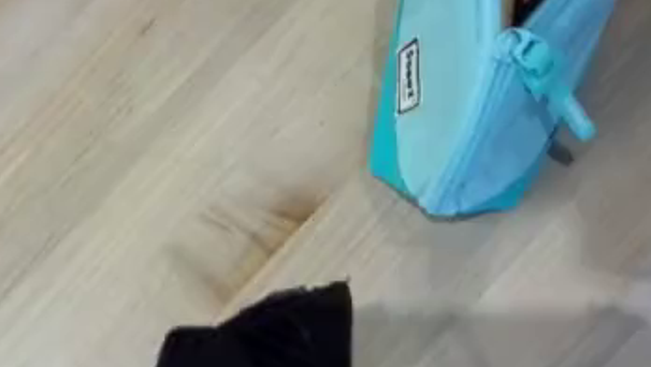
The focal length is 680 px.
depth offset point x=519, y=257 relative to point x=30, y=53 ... -74 mm.
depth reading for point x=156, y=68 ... 392 mm.
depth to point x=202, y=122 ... 379 mm.
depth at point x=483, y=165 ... 290 mm.
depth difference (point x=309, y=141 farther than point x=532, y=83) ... 99 mm.
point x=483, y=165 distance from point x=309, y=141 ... 108 mm.
